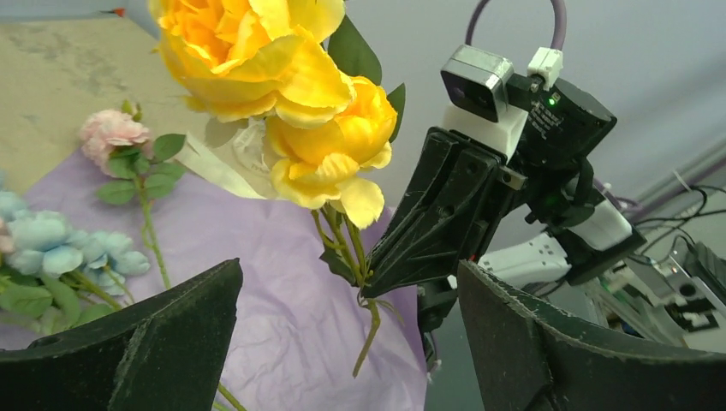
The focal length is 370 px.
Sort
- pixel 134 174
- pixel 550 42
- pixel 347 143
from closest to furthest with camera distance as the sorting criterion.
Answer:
pixel 347 143 < pixel 134 174 < pixel 550 42

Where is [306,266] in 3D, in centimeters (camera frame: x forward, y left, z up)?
(55.2, 9.3, -8.7)

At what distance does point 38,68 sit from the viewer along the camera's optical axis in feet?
1.756

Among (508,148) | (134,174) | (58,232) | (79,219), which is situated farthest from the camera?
(134,174)

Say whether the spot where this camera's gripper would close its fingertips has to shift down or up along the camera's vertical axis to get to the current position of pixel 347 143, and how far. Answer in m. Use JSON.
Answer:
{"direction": "up", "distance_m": 0.049}

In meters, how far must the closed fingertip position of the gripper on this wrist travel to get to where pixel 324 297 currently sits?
0.392

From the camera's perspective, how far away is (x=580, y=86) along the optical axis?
59.8 cm

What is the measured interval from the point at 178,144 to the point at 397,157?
419 mm

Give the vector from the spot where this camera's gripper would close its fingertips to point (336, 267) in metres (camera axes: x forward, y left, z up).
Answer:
(0.081, 0.012, -0.012)

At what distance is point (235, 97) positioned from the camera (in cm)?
11.2

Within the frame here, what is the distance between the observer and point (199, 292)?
0.110 m

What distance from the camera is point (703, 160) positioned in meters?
0.583

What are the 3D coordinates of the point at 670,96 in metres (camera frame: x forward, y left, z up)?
(0.569, -0.473, 0.176)

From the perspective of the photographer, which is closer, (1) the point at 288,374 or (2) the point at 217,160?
(1) the point at 288,374

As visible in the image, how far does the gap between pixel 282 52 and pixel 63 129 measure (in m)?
0.553

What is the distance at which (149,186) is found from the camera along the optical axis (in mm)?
465

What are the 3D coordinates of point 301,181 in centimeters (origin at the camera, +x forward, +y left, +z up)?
(13.8, 2.5, 1.0)

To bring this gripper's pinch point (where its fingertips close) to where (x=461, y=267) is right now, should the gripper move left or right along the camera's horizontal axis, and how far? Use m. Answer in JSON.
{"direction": "right", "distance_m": 0.044}

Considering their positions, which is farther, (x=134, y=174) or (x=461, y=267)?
(x=134, y=174)

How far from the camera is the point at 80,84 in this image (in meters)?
0.561

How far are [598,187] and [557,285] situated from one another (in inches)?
18.61

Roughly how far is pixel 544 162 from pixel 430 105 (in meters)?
0.428

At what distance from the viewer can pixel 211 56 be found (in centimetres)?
10.5

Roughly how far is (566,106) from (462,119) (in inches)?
3.13

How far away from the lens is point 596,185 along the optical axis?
0.380m

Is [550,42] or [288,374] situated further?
[550,42]

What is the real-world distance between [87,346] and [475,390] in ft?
2.164
